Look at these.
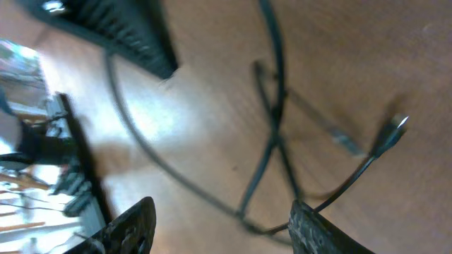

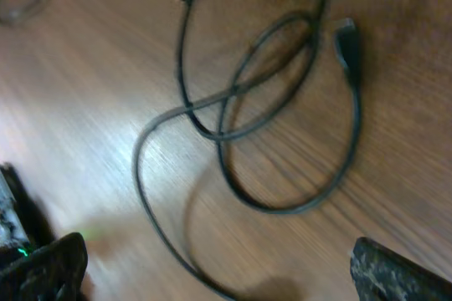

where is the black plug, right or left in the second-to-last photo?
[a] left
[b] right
b
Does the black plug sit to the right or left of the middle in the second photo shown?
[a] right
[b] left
a
